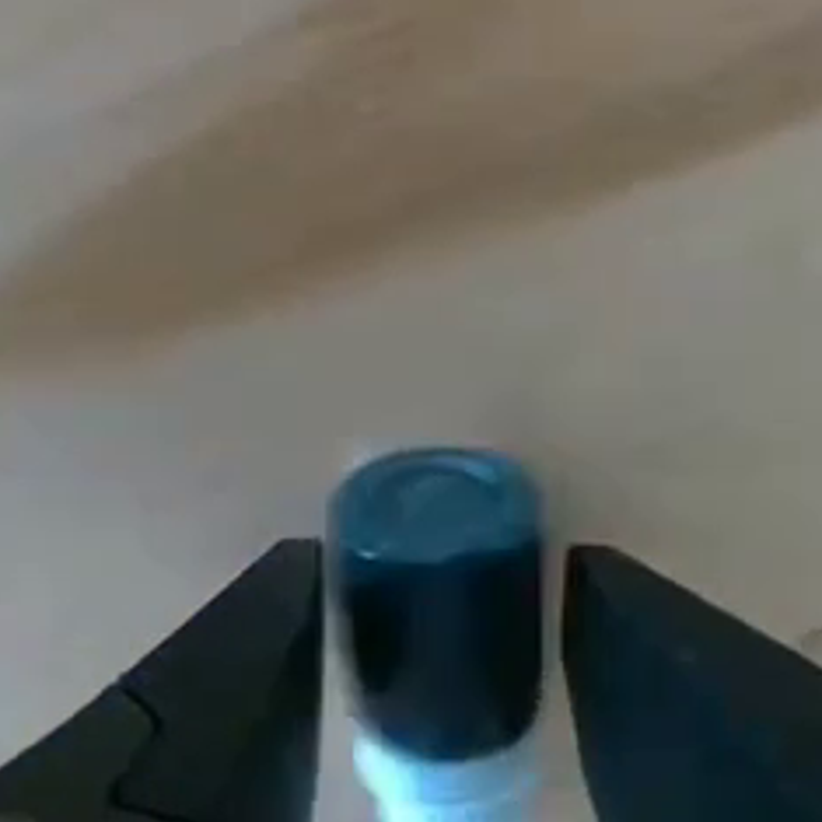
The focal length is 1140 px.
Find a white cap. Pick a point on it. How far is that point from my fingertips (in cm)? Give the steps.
Where the fingertips would meet: pixel (465, 601), depth ≈ 11.0 cm
White cap: pixel (449, 802), depth ≈ 11.0 cm
Ahead = object depth − fingertip depth = 11.0 − 11.0 = 0.0 cm
Right of the fingertips ≈ -0.1 cm
Down from the fingertips ≈ 2.0 cm
Straight-line distance = √(ahead² + right² + down²) = √(0.0² + (-0.1)² + 2.0²) = 2.0 cm
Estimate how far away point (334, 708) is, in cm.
12.2
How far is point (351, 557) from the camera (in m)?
0.103
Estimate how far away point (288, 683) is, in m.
0.078
